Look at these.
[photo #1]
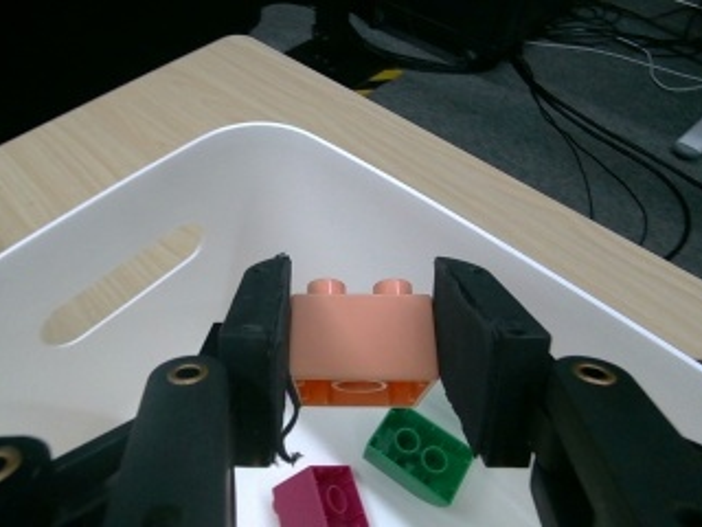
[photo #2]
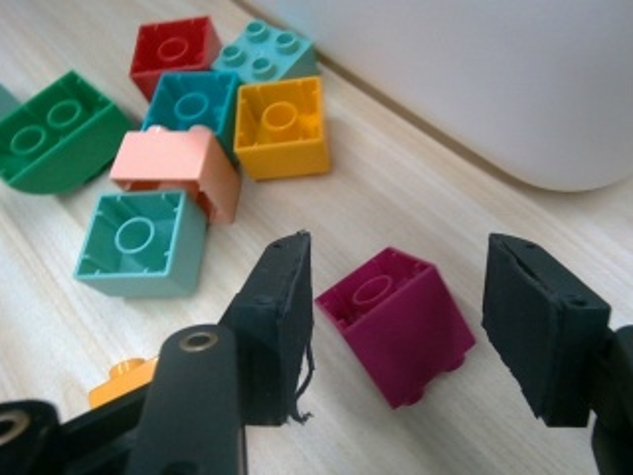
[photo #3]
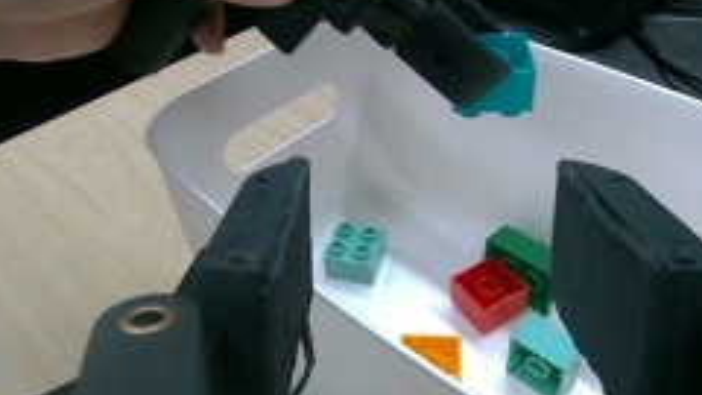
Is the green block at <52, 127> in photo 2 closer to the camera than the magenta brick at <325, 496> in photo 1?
yes

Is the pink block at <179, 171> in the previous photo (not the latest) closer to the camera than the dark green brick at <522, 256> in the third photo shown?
yes

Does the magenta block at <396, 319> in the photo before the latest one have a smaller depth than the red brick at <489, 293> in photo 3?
yes

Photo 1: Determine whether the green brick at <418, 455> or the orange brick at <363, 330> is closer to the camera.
the orange brick

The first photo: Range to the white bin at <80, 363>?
approximately 21.9cm

